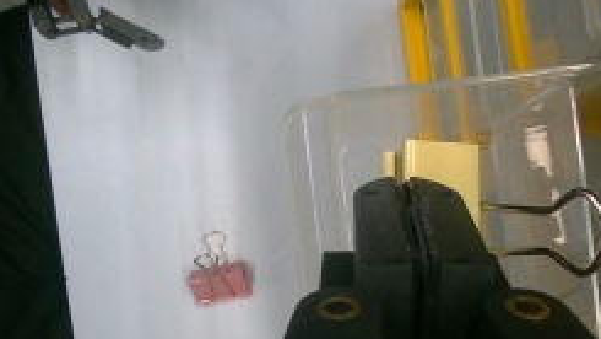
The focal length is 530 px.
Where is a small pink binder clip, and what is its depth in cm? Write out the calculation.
Location: (217, 281)
Edge pixels: (210, 235), (223, 300)
Size in the image = √((223 − 210)² + (300 − 235)²) = 66 px
Actual size ≈ 5.3 cm
Depth = focal length × actual size ÷ size in the image = 530 × 5.3 ÷ 66 = 42.6 cm
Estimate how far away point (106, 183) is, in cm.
41.9
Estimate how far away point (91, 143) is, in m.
0.419
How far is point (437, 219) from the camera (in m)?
0.100
